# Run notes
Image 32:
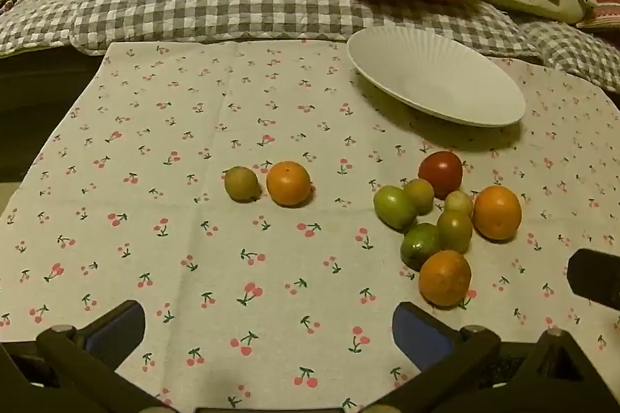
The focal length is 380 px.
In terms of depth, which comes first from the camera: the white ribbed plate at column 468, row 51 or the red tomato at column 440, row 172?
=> It's the red tomato.
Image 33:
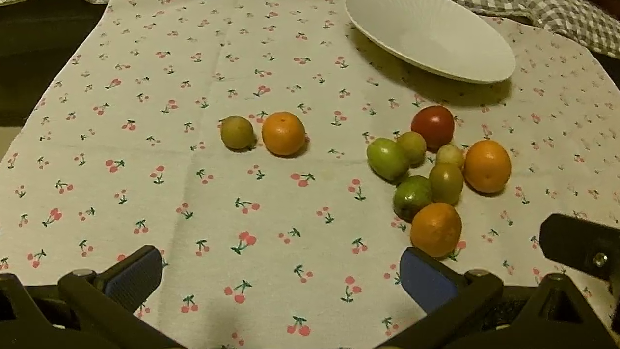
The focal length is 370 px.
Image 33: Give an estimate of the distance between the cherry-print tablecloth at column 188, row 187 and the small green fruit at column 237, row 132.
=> Looks like 59mm.
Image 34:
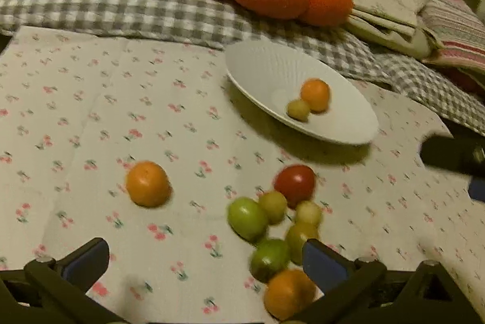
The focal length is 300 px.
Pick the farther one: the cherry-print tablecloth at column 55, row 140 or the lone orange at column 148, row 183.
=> The cherry-print tablecloth is farther.
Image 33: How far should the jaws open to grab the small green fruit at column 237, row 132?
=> I'd say 27mm.
